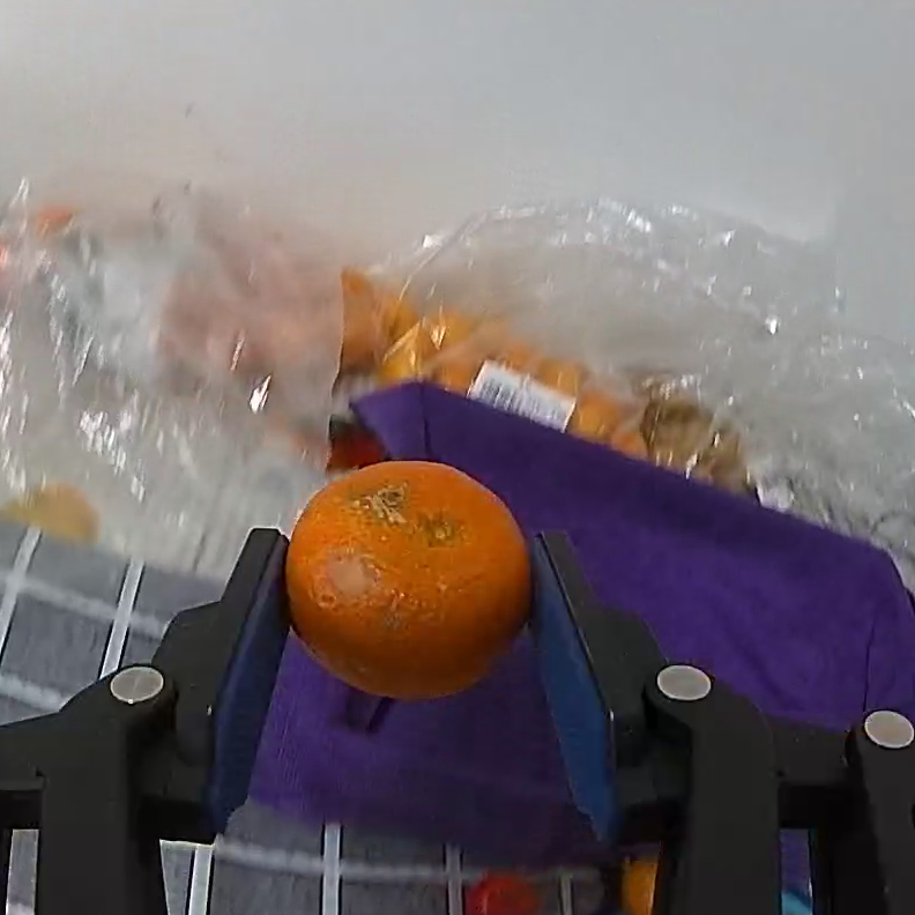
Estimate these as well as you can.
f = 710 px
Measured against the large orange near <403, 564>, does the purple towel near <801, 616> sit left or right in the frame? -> right
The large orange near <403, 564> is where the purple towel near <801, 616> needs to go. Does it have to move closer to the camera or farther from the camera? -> closer
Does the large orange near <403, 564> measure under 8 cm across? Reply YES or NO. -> YES
